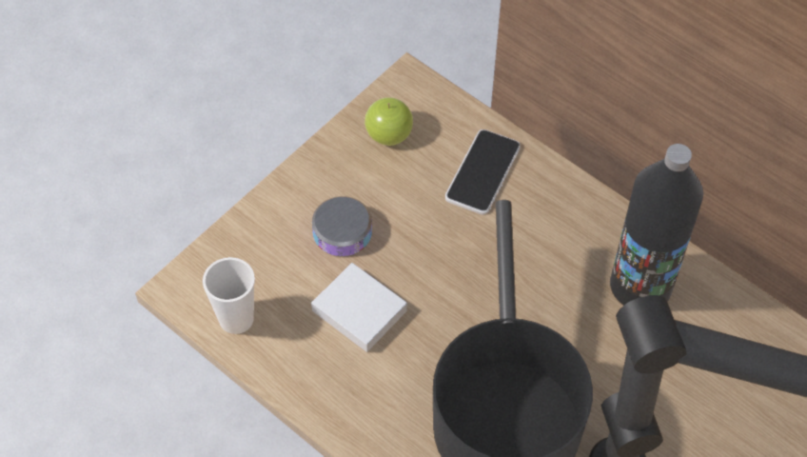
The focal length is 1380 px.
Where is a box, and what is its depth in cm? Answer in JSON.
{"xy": [359, 307], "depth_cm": 189.0}
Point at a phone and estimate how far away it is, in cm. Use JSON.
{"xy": [482, 171], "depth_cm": 203.3}
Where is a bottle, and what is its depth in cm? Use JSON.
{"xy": [657, 228], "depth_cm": 174.0}
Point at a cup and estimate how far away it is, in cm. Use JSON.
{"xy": [229, 287], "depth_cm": 188.1}
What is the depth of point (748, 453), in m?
1.800
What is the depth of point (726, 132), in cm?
218.6
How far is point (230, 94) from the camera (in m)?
2.942
